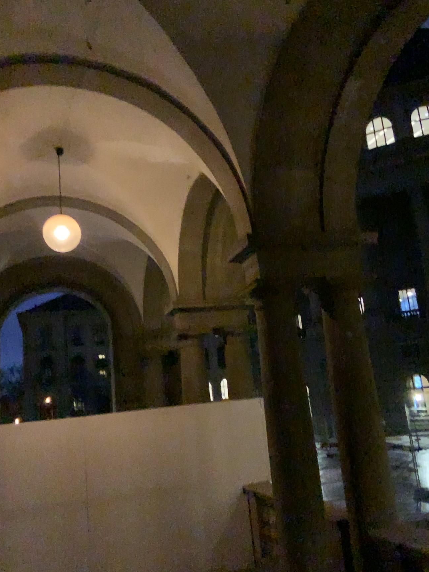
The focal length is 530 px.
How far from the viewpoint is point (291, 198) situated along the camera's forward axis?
4.86 meters

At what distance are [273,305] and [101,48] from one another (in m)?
2.60

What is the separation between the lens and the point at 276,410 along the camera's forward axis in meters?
4.43

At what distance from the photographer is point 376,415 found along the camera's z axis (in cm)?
466

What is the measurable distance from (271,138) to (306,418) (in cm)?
244

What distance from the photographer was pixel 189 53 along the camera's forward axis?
13.9 ft

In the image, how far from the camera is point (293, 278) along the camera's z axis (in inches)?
186

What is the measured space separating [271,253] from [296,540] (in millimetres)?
2350

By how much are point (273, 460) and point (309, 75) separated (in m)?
3.16

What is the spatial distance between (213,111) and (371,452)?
322 cm

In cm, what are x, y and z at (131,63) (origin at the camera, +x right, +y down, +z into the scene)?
(-71, -190, 452)

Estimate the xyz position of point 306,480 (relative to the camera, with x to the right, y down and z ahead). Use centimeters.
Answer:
(75, 158, 436)

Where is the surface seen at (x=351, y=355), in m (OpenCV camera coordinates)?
(1.22, 0.62, 4.77)

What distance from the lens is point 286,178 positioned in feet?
15.9

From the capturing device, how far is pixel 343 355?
15.7ft

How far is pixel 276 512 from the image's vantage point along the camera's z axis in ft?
14.3

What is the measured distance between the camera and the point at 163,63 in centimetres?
436

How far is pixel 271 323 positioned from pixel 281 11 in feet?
7.94
